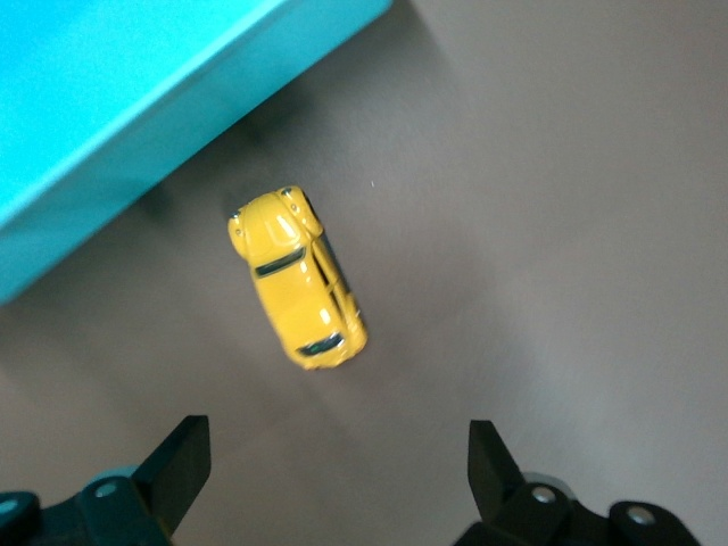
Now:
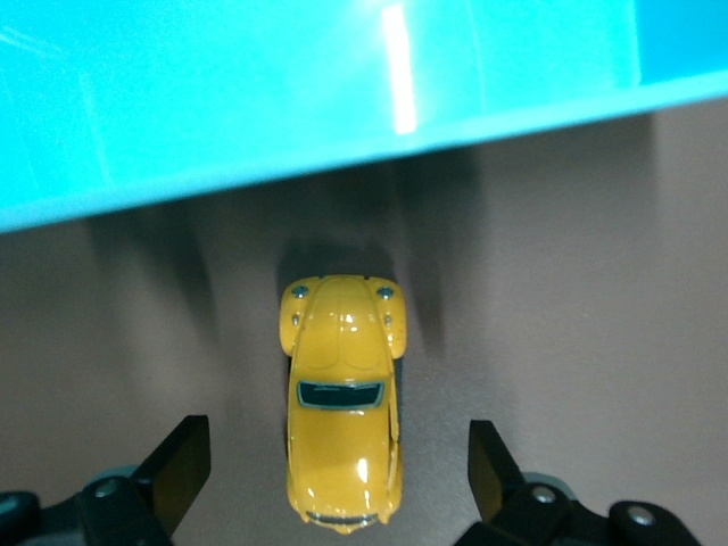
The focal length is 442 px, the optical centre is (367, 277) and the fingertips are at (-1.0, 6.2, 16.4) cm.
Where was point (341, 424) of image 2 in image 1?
[285, 277]
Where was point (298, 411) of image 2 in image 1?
[258, 283]
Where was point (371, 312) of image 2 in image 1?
[281, 206]
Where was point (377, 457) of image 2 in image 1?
[318, 291]
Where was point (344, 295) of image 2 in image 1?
[260, 204]
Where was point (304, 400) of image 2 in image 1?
[260, 275]
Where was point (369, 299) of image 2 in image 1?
[277, 199]
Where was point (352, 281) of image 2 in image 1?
[265, 195]
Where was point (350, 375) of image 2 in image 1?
[283, 250]
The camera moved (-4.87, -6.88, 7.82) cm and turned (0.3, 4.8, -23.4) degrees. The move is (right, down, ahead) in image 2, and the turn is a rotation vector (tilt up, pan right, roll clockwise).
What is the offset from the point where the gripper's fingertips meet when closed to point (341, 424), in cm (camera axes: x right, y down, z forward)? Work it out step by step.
In image 1: (285, 277)
Lens distortion: small
Without the rotation = (285, 277) rotated by (-0.3, -4.8, 23.4) degrees = (254, 239)
Disparity in y = 239 − 424 = -185 px
Pixels from centre = 239 − 277 = -38 px
Depth = (focal length × move down − pixels from centre × move ahead) ÷ disparity = (442 × (-6.88) − (-38) × 7.82) ÷ (-185) = (-3040.96 − (-297.16)) ÷ (-185) = -2743.8 ÷ (-185) = 14.8 cm
Right of the camera = (x − centre x) × depth ÷ focal length = (341 − 367) × 14.8 ÷ 442 = -0.9 cm
Down from the camera = (y − centre y) × depth ÷ focal length = (424 − 277) × 14.8 ÷ 442 = 4.9 cm
From the fingertips = (right, down, depth) − fingertips = (-0.9, 4.9, 14.8) − (-1.0, 6.2, 16.4) = (0.1, -1.3, -1.6) cm
Between the fingers? maybe
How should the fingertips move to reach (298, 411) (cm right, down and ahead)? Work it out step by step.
In image 1: (258, 283)
Lens distortion: small
Without the rotation = (258, 283) rotated by (-0.3, -4.8, 23.4) degrees = (225, 233)
Disparity in y = 233 − 411 = -178 px
Pixels from centre = 233 − 277 = -44 px
Depth = (focal length × move down − pixels from centre × move ahead) ÷ disparity = (442 × (-6.88) − (-44) × 7.82) ÷ (-178) = (-3040.96 − (-344.08)) ÷ (-178) = -2696.88 ÷ (-178) = 15.2 cm
Right of the camera = (x − centre x) × depth ÷ focal length = (298 − 367) × 15.2 ÷ 442 = -2.4 cm
Down from the camera = (y − centre y) × depth ÷ focal length = (411 − 277) × 15.2 ÷ 442 = 4.6 cm
From the fingertips = (right, down, depth) − fingertips = (-2.4, 4.6, 15.2) − (-1.0, 6.2, 16.4) = (-1.4, -1.6, -1.2) cm
Between the fingers? maybe
